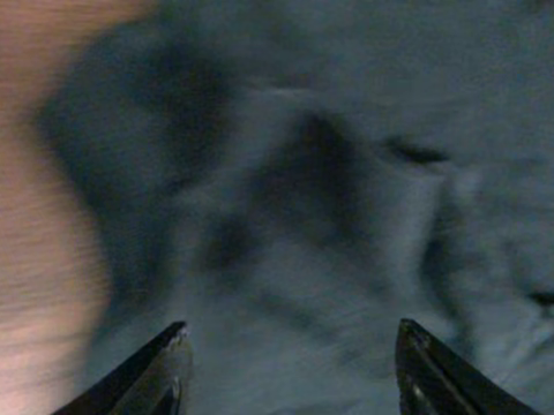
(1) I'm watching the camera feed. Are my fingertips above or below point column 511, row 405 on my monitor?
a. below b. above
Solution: b.
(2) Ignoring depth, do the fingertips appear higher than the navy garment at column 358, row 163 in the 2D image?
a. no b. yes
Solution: a.
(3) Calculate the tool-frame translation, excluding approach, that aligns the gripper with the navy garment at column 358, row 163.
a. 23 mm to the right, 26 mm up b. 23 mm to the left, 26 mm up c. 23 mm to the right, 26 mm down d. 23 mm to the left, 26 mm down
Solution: a.
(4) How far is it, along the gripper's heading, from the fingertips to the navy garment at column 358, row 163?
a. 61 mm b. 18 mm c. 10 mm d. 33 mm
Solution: a.
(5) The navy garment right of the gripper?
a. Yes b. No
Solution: a.
